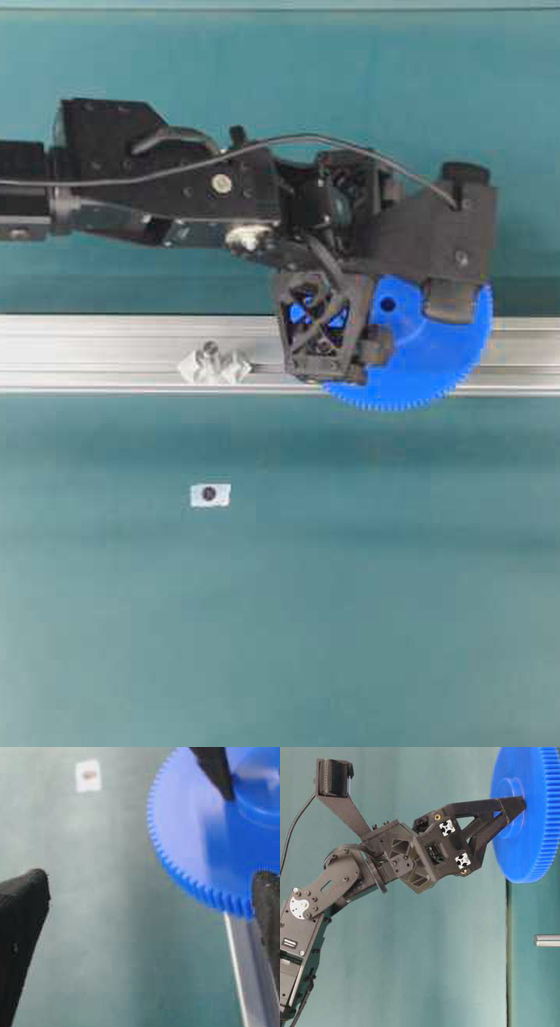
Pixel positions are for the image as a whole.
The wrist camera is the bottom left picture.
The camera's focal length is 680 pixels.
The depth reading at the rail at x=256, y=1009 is 0.36 m.
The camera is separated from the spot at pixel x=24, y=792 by 0.50 m.
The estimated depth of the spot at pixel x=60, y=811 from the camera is 0.49 m.
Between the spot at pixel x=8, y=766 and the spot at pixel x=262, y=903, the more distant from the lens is the spot at pixel x=8, y=766.
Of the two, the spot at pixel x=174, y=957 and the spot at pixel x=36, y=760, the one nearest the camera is the spot at pixel x=174, y=957.
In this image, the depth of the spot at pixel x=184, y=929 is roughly 0.41 m.
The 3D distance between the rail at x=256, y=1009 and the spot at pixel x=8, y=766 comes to 0.28 m.
